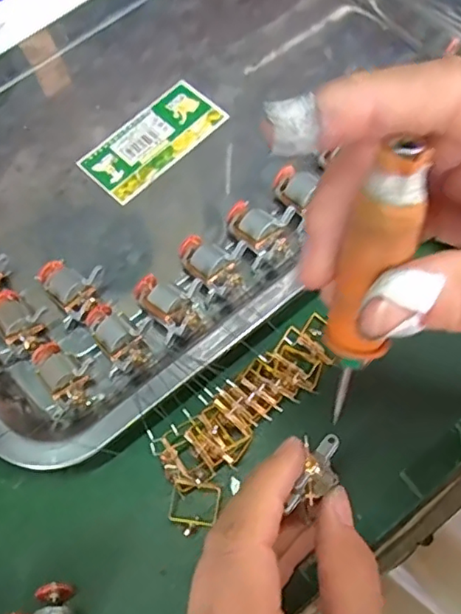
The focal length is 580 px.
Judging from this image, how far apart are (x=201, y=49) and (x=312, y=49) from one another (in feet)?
0.211

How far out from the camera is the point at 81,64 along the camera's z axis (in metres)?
0.352

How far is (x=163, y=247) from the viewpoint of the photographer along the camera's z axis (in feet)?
0.997

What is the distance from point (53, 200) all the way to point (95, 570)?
0.187 metres

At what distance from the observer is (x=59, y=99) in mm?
340

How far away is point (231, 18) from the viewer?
1.187 ft

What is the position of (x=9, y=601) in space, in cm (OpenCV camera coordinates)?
(-9.1, 12.1, 22.9)

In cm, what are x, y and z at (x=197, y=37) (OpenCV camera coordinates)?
(-2.0, -15.9, 35.8)

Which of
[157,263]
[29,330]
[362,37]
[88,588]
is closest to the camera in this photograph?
[88,588]

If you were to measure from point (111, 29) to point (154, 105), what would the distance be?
0.069 meters

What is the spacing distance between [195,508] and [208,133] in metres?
0.199

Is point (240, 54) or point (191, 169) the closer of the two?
point (191, 169)

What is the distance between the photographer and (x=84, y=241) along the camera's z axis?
30.4 cm

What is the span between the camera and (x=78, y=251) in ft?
0.994

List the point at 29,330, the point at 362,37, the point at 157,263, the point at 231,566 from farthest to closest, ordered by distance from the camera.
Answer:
the point at 362,37
the point at 157,263
the point at 29,330
the point at 231,566

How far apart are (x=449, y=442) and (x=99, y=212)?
0.670 ft

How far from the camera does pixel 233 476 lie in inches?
9.71

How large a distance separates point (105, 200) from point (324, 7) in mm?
178

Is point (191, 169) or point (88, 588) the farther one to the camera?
point (191, 169)

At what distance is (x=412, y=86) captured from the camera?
0.130 meters

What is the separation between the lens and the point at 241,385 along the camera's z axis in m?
0.249

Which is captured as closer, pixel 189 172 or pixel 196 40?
pixel 189 172

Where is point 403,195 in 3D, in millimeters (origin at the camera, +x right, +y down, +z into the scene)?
(39, -25, 135)
